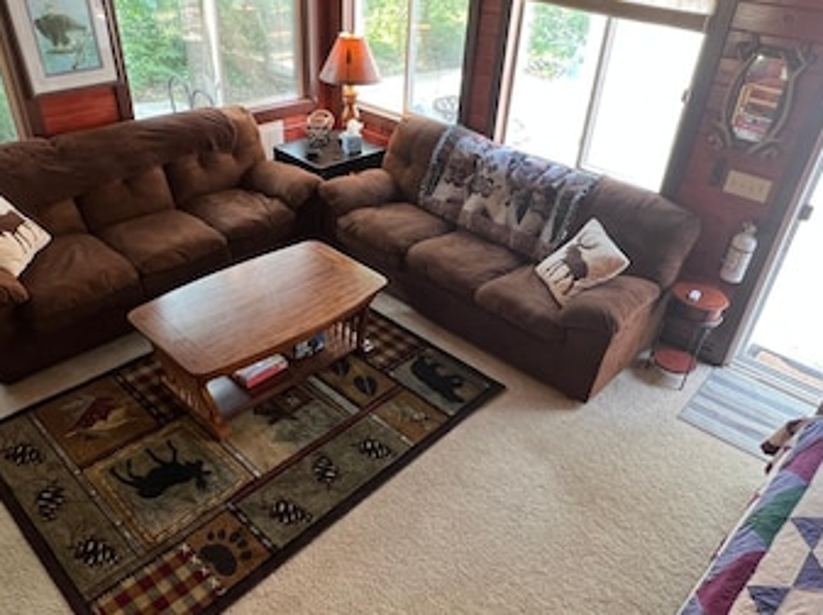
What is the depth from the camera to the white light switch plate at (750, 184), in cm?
320.1
